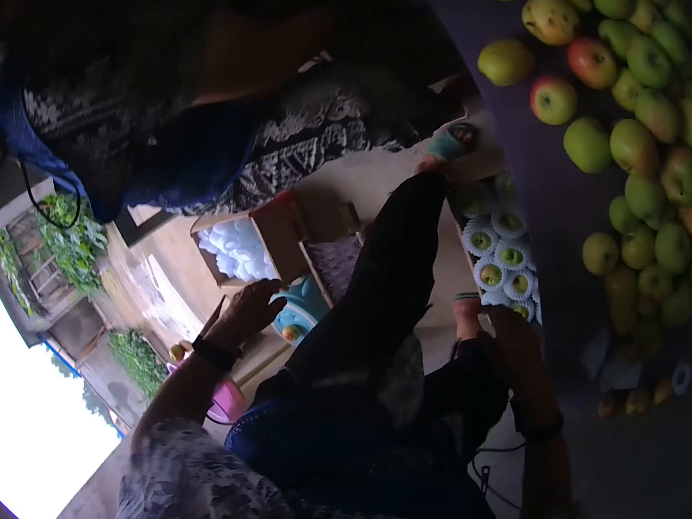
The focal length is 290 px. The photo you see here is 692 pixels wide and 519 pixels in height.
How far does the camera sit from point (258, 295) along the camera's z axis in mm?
421

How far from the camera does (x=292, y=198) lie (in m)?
1.05

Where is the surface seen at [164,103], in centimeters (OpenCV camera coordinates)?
(-17.6, -15.4, 21.1)

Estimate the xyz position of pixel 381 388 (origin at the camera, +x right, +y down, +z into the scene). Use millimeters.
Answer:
(46, 165, 344)

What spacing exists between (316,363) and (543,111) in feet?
1.39

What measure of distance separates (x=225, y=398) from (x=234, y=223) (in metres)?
0.70

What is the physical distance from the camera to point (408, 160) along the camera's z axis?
79.2 cm

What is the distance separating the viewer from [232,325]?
389 millimetres

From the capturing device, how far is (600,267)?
29.2 centimetres

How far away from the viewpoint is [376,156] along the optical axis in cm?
88.4

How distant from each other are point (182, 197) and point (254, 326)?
258 millimetres

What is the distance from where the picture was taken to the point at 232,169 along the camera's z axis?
1.405ft

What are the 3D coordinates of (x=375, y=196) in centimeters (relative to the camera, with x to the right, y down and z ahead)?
(9.9, -20.9, 94.4)

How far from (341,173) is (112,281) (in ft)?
15.50

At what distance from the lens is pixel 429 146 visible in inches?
28.98

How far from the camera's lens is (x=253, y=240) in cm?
107.9
